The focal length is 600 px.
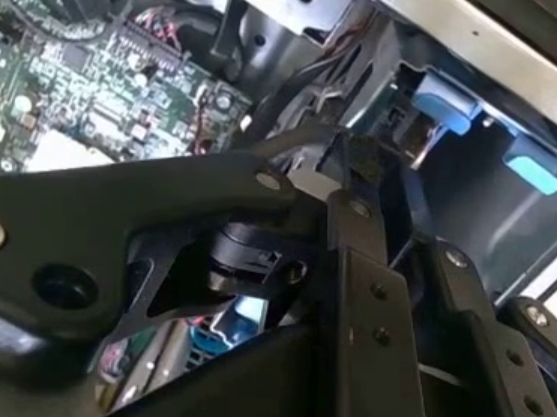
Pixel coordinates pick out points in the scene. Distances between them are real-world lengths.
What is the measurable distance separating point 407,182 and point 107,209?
8.0cm

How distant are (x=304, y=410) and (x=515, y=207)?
152 mm

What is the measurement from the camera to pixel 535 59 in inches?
5.17

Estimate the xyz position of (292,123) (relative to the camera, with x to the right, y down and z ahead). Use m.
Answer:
(0.005, -0.031, 0.218)

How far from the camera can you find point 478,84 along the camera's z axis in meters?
0.151

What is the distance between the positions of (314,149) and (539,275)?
7.6 centimetres

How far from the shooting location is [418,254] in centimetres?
12.3

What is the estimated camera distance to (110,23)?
294mm

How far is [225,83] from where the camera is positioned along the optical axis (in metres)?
0.304

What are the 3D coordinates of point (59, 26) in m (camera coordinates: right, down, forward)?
(-0.105, -0.088, 0.299)

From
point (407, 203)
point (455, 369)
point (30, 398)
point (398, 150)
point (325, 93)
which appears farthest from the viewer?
point (325, 93)

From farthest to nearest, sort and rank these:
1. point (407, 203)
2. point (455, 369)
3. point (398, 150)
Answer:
point (398, 150) > point (407, 203) > point (455, 369)

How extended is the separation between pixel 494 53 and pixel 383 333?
0.080 m

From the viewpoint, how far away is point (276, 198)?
0.109 metres

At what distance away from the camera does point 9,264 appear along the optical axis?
0.070m

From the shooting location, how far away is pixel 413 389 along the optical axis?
7.6cm

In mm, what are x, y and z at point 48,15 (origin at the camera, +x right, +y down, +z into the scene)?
(-109, -93, 298)

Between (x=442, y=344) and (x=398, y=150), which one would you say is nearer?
(x=442, y=344)

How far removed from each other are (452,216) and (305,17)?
9.3 centimetres

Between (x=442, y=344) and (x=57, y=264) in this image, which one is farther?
(x=442, y=344)

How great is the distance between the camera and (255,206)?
0.105m

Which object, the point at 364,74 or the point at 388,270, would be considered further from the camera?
the point at 364,74

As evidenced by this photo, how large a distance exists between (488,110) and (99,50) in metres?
0.212
